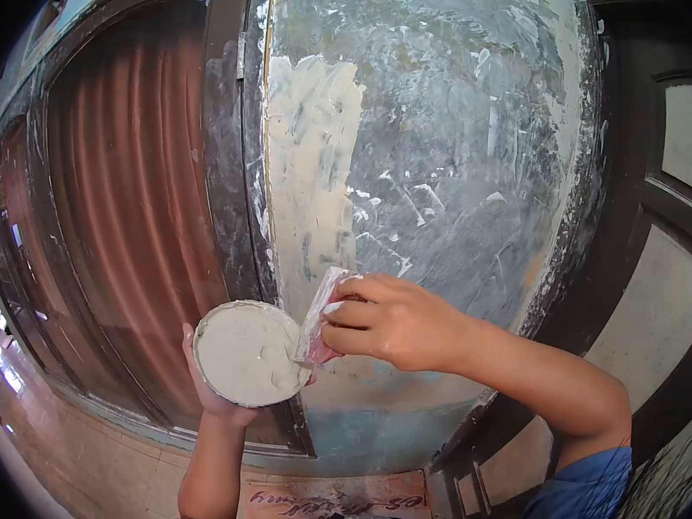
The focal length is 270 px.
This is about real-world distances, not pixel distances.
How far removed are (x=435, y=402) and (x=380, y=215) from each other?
624 millimetres

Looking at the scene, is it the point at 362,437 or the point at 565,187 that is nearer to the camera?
the point at 565,187

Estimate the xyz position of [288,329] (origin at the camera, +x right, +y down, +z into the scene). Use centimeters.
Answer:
(-7.7, 9.3, 34.2)

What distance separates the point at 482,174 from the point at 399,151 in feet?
0.485

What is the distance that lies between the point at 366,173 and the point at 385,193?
0.044m

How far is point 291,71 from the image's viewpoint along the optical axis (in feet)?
1.001

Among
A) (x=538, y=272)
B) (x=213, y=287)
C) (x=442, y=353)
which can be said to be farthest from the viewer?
(x=213, y=287)

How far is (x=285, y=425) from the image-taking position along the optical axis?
75.4 cm

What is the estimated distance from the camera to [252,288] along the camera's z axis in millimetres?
492

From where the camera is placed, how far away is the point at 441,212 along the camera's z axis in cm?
41.7

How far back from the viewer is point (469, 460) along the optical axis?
80.1 centimetres

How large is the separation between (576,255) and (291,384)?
22.99 inches

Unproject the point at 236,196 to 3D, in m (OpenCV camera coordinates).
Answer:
(-0.180, -0.104, 0.405)

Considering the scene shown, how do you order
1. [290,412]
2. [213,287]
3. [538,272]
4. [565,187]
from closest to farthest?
1. [565,187]
2. [538,272]
3. [290,412]
4. [213,287]

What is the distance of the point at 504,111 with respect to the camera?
0.328 m

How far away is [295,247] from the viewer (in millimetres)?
444

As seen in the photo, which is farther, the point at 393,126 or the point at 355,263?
the point at 355,263

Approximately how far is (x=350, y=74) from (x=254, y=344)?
0.387m

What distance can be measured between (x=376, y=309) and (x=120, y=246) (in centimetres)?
97.5

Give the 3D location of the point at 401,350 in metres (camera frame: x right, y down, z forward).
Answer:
(0.043, 0.071, 0.197)

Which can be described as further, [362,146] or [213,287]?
[213,287]

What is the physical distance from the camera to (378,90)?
325 mm

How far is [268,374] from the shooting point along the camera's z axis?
278mm
